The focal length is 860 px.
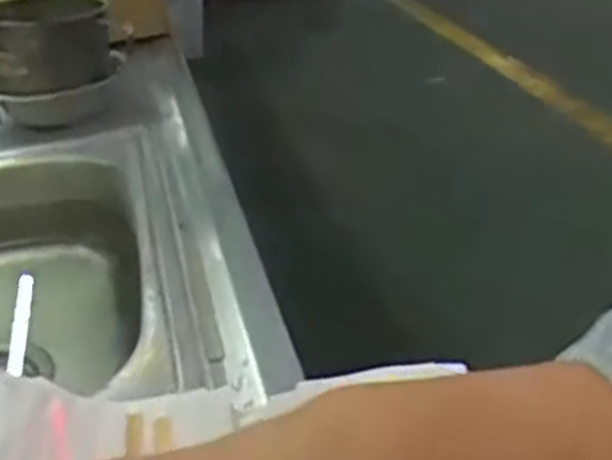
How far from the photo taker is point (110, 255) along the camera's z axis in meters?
0.817

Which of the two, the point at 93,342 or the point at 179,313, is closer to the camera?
the point at 179,313

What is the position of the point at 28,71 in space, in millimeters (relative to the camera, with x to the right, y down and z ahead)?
(-283, -161, 857)

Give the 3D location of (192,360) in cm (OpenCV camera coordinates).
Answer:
(-7.0, 8.0, 52.3)

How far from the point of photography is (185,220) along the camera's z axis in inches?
27.25

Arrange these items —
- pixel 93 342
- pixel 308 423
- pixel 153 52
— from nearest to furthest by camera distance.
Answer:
pixel 308 423
pixel 93 342
pixel 153 52

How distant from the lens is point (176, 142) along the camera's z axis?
877mm

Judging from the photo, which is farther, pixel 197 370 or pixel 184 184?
pixel 184 184

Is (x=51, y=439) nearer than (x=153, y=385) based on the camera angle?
Yes

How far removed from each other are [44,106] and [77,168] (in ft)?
0.452

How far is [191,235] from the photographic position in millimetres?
673

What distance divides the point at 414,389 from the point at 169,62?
83.8cm

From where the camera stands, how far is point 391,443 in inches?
10.87

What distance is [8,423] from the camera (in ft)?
1.437

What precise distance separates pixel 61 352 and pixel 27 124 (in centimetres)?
30.7

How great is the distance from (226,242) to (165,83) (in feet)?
1.317

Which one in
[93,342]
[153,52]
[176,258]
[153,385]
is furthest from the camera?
[153,52]

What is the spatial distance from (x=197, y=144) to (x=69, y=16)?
0.752ft

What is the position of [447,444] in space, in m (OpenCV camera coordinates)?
(0.045, 0.068, 0.276)

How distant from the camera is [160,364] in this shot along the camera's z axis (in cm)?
52.5

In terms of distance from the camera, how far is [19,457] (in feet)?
1.398

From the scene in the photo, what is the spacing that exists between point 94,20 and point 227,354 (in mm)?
531

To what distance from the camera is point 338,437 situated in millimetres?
283
